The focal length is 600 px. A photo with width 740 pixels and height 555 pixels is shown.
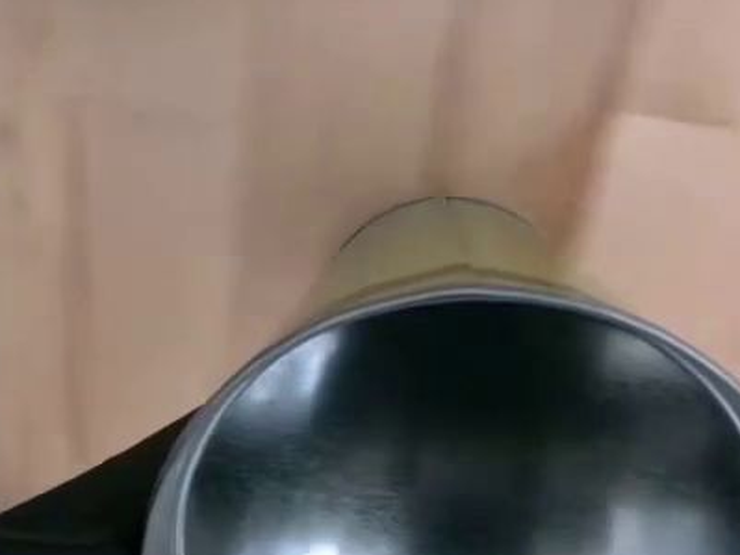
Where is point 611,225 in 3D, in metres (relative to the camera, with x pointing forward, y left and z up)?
(0.150, -0.061, 0.013)

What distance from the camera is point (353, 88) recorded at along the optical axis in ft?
0.47

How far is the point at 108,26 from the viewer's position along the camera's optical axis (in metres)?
0.14

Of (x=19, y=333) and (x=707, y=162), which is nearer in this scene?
(x=707, y=162)

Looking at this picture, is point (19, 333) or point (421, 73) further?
point (19, 333)

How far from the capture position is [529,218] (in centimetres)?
15.1

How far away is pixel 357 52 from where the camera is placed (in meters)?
0.14

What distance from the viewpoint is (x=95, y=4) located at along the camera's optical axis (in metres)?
0.14

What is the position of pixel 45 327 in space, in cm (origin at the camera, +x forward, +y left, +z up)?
(16.4, 8.7, -1.4)

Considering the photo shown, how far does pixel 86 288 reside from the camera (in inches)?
6.33

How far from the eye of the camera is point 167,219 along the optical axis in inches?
6.08

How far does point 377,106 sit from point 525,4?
41 mm

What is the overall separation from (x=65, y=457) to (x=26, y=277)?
0.180 ft

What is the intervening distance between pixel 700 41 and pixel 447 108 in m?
0.06

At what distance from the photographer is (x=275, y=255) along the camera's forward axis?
0.16 m

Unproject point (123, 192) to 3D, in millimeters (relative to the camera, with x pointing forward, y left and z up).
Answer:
(153, 61, 21)

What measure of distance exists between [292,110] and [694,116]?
9.7 cm

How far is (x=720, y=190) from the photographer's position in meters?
0.15

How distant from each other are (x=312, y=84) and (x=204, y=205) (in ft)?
0.13

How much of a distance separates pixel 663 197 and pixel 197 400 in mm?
135
